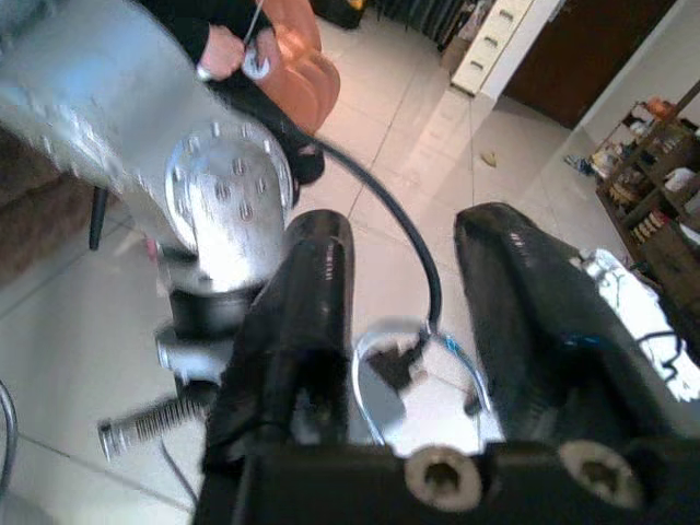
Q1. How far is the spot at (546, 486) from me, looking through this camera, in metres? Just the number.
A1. 0.055

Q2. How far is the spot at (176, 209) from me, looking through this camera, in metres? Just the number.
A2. 0.171

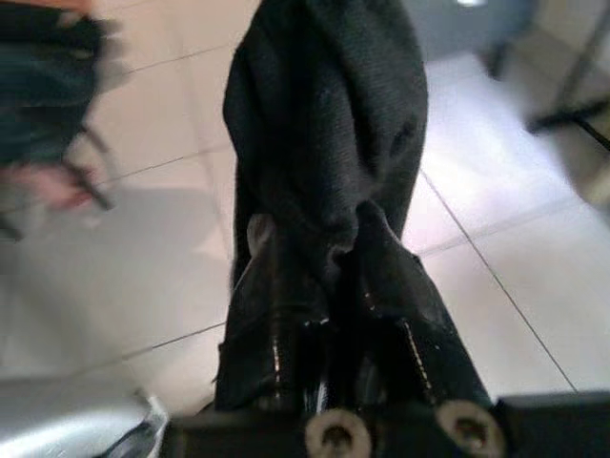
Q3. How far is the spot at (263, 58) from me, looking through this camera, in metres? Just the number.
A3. 0.072

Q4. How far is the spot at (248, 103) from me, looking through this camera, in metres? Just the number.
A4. 0.080

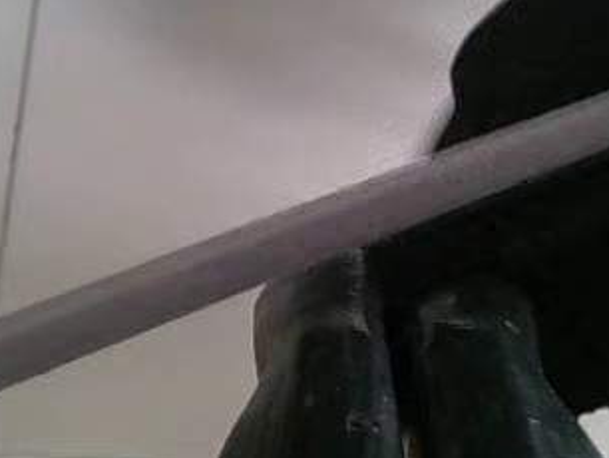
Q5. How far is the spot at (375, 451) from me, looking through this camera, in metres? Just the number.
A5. 0.062

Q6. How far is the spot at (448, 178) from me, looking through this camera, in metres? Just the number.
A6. 0.082

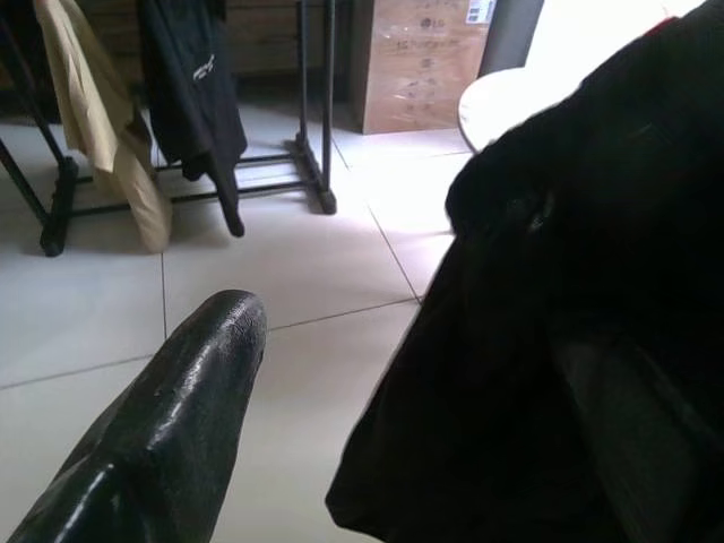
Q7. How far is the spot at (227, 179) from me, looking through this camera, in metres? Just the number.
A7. 0.994

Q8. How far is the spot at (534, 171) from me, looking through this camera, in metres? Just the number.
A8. 0.091

